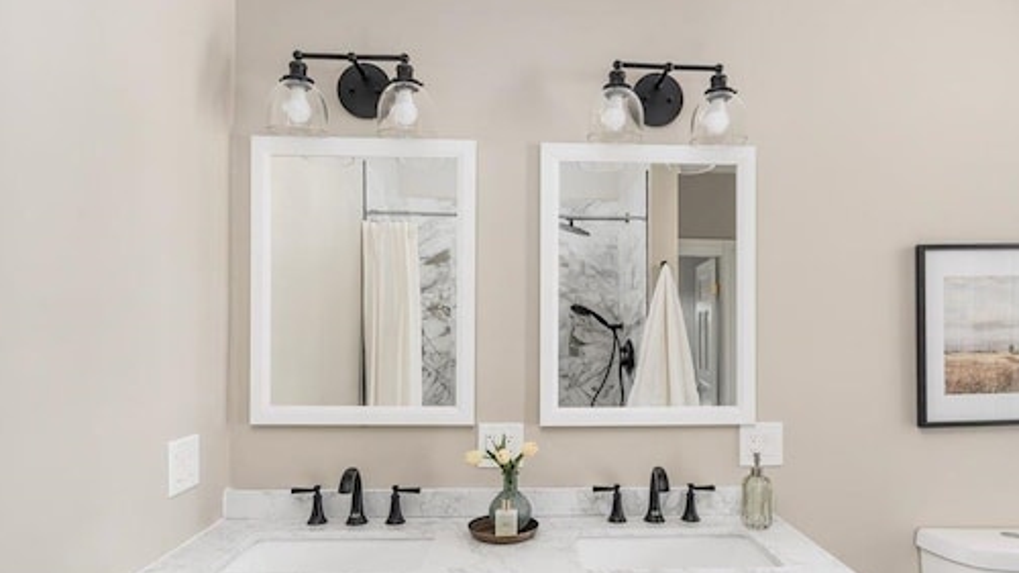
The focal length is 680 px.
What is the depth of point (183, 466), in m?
1.658
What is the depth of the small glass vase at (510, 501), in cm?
177.7
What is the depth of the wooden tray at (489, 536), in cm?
175.2
